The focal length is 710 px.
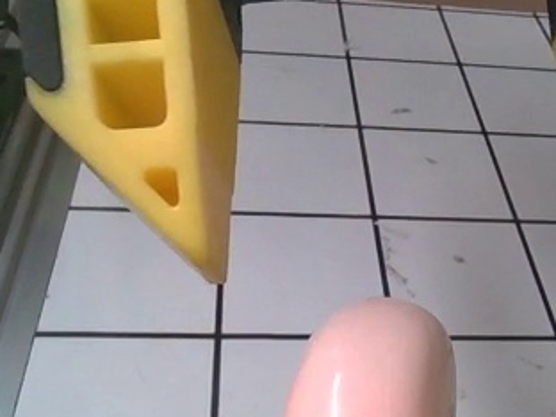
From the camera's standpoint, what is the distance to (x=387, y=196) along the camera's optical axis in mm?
486

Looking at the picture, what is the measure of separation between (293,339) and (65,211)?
0.17 m

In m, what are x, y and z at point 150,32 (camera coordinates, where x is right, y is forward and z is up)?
(-0.020, 0.115, 0.028)

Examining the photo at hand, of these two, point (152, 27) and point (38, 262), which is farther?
point (38, 262)

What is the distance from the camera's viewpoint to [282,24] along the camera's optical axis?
65.3 cm

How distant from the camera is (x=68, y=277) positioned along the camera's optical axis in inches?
16.45

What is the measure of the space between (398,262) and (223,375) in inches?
5.35

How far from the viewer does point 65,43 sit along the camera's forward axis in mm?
110

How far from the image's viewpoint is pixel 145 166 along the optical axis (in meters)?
0.11

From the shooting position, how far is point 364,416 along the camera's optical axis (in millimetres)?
82

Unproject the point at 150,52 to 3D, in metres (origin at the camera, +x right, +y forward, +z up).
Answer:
(-0.019, 0.108, 0.023)

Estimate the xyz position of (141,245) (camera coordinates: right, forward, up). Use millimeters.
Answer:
(-83, 440, -23)

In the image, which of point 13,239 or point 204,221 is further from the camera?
point 13,239

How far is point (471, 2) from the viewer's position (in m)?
0.71

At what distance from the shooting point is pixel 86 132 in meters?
0.11

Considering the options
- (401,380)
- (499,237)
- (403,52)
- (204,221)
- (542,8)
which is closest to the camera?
(401,380)

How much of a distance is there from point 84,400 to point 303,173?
0.720 ft

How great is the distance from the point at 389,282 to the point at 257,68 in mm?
247

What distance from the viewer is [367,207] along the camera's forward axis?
47.7 centimetres

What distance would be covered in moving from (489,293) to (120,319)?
0.725 feet

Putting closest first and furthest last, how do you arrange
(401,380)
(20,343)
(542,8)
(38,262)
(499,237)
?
(401,380)
(20,343)
(38,262)
(499,237)
(542,8)

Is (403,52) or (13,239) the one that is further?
(403,52)

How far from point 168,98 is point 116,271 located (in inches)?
12.97
